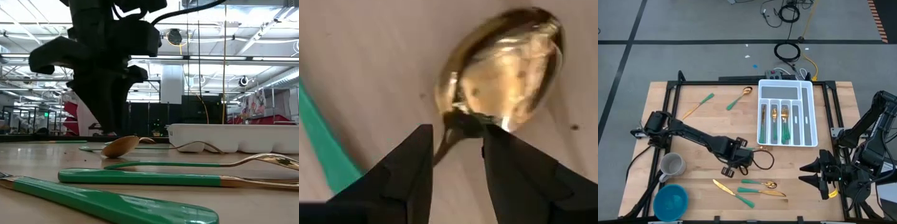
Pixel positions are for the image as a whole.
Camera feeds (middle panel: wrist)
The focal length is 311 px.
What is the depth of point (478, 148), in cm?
14.2
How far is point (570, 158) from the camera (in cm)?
13.8
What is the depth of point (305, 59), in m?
0.14
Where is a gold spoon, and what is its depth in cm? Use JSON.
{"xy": [502, 73], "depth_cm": 11.6}
